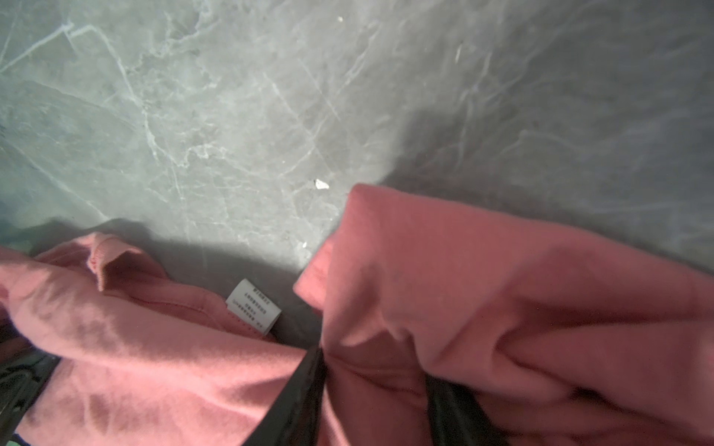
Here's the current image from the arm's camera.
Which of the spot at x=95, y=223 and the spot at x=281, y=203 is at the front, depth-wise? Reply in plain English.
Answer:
Of the spot at x=95, y=223 and the spot at x=281, y=203, the shallower in depth is the spot at x=281, y=203.
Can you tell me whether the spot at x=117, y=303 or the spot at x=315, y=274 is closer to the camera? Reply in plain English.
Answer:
Measured from the camera, the closer of the spot at x=117, y=303 and the spot at x=315, y=274 is the spot at x=315, y=274.
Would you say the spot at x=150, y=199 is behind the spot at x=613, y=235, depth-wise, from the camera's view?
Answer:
Yep.
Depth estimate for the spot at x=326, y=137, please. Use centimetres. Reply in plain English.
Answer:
The distance from the camera to the spot at x=326, y=137 is 9.5 centimetres.
